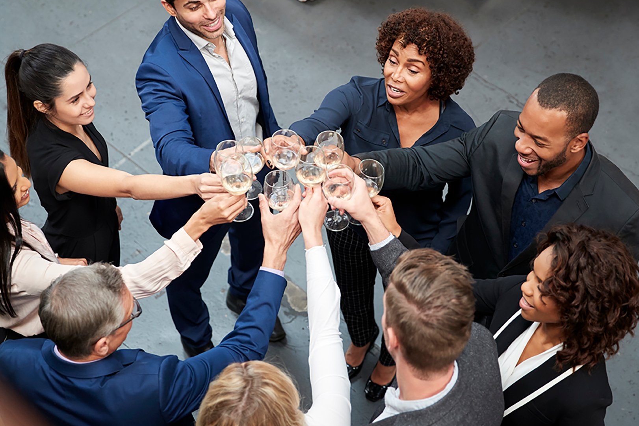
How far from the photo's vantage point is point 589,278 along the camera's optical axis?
1.93 metres

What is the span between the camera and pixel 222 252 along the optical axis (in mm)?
3927

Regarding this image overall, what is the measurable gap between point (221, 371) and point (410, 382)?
22.1 inches

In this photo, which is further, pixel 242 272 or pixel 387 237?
pixel 242 272

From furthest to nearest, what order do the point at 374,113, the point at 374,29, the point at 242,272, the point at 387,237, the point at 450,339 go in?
1. the point at 374,29
2. the point at 242,272
3. the point at 374,113
4. the point at 387,237
5. the point at 450,339

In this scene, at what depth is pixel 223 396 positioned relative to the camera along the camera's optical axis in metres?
1.68

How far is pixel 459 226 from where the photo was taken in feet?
9.39

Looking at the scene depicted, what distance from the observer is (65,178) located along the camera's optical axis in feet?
8.21

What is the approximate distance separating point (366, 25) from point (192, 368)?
12.0 ft

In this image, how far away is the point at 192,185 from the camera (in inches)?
97.9

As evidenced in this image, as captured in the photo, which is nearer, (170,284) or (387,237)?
(387,237)

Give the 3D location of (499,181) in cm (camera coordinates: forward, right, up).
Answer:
(259, 68, 12)

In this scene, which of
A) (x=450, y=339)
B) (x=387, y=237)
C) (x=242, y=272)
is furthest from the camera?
(x=242, y=272)

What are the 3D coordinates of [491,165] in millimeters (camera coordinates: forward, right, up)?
(2606, 656, 181)

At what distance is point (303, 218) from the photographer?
2.30 meters

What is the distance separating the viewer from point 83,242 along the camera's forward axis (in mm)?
2751

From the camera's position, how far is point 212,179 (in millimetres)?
2406

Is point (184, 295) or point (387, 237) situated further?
point (184, 295)

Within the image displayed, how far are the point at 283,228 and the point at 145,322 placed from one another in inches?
63.1

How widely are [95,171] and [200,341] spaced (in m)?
1.19

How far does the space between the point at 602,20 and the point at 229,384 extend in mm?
4639

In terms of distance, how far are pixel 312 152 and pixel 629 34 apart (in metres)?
3.75

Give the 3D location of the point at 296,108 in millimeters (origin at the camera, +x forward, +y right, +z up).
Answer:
(4549, -158, 705)
